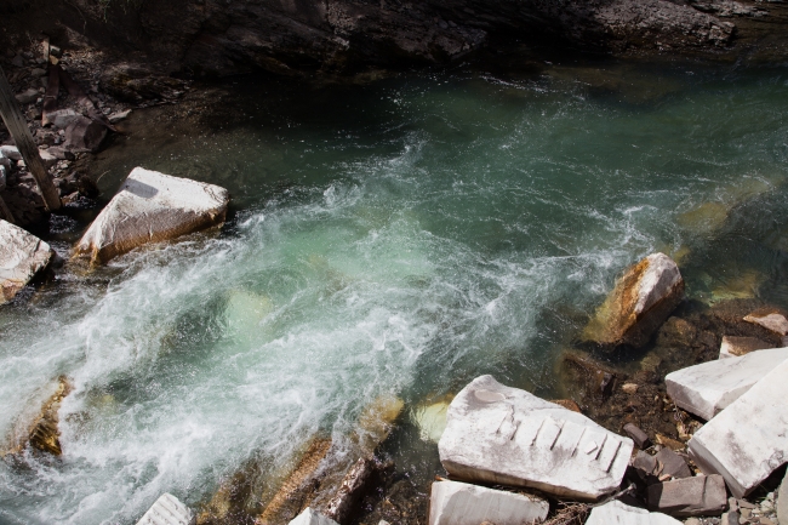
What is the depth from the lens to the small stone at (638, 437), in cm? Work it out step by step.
Edges: (626, 423), (648, 446)
Actual span across the view ~ 25.9 cm
Span in the image = sqrt((648 - 626)**2 + (446 - 423)**2) = 32 px
Focal length ~ 590 px
Distance from the camera = focal length * actual span / span in the image = 590 * 25.9 / 32 = 477.5 cm
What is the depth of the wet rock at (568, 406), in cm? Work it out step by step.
Edges: (551, 400), (581, 413)
Actual span across the view ~ 27.5 cm
Span in the image = sqrt((581 - 551)**2 + (413 - 400)**2) = 33 px
Distance from the camera = focal length * actual span / span in the image = 590 * 27.5 / 33 = 491.7 cm
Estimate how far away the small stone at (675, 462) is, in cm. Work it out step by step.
Edges: (660, 473), (691, 473)
Actual span across the view ~ 24.2 cm
Span in the image = 691 - 660 = 31 px
Distance from the camera = focal length * actual span / span in the image = 590 * 24.2 / 31 = 460.6 cm
